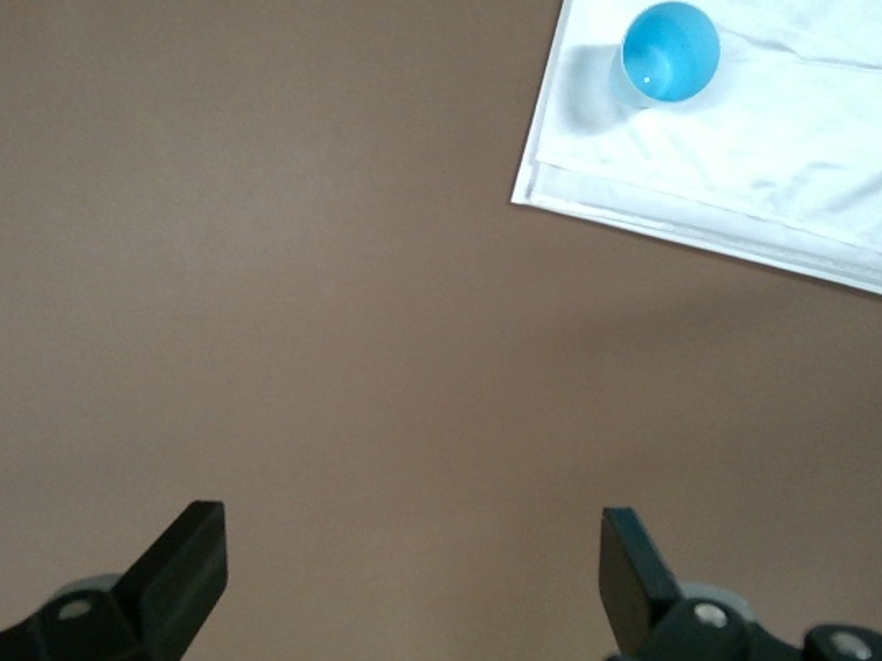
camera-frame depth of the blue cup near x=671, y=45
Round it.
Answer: 51 centimetres
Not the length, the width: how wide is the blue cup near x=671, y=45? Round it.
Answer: 7 centimetres
